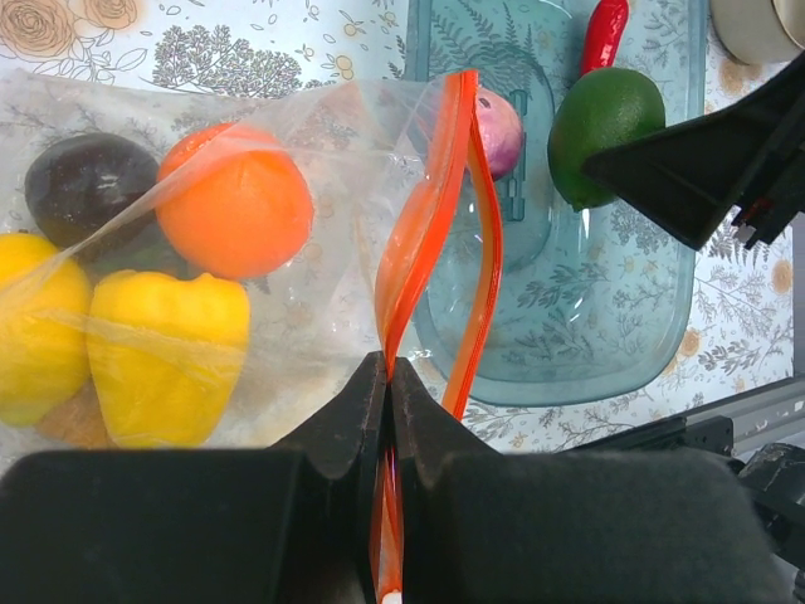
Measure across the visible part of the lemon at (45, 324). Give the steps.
True size ≈ 8.6 cm
Opposite edges: (45, 239), (45, 414)
Size in the image = 414 − 239 = 175 px
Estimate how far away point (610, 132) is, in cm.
27.3
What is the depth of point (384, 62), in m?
0.351
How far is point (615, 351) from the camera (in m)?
0.464
